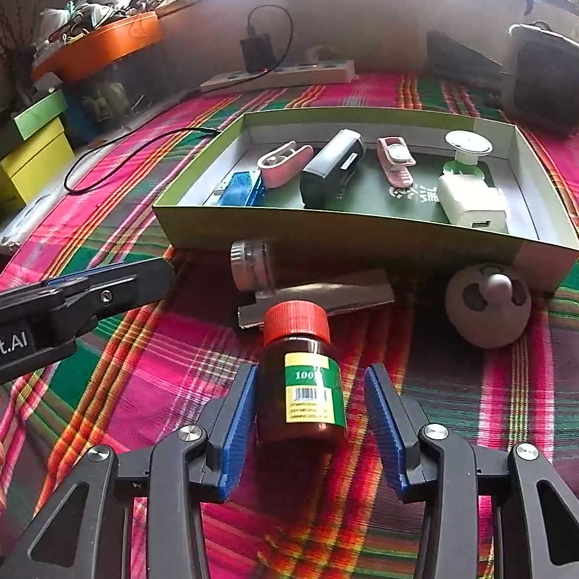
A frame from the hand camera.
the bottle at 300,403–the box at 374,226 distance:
9 centimetres
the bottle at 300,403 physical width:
3 centimetres
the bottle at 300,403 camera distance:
10 centimetres
